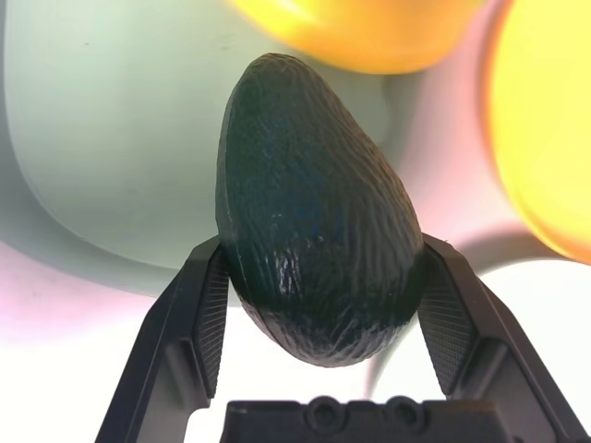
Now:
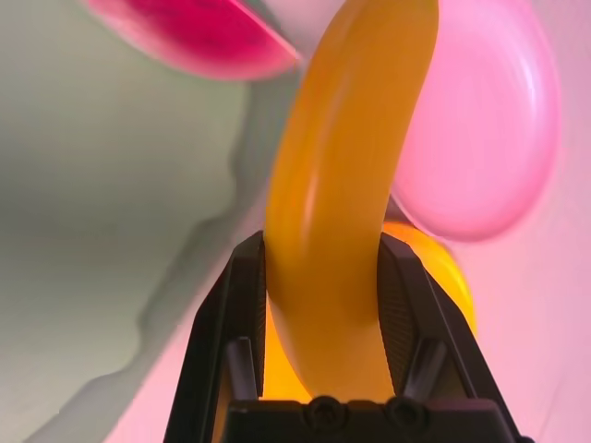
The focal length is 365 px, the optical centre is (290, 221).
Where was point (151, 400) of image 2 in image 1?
[419, 194]
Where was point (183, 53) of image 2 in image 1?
out of view
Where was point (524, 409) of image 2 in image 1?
out of view
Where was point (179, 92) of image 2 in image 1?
out of view
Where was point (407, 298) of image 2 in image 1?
on the gripper
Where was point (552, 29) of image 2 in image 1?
out of view
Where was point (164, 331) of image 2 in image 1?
[416, 118]
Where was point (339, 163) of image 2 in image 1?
out of view
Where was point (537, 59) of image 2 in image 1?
out of view
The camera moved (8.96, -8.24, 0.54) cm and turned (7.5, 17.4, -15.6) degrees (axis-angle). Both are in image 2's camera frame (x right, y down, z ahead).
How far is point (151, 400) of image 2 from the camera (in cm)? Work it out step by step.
Same point in image 1: (419, 194)
Lens distortion: small
Corrected for the turn = (419, 194) rotated by (-7.5, -17.4, 15.6) degrees = (301, 261)
Parallax in x = 301 - 151 = 150 px
Pixels from centre = 301 - 290 = 11 px
Depth = (focal length * move right - pixels from centre * move ahead) / parallax = (365 * 8.96 - 11 * 0.54) / 150 = (3270.4 - 5.94) / 150 = 3264.46 / 150 = 21.8 cm
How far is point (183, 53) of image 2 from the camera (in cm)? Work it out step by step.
Same point in image 1: out of view, so can't triangulate
Depth by eye ~ 20.1 cm
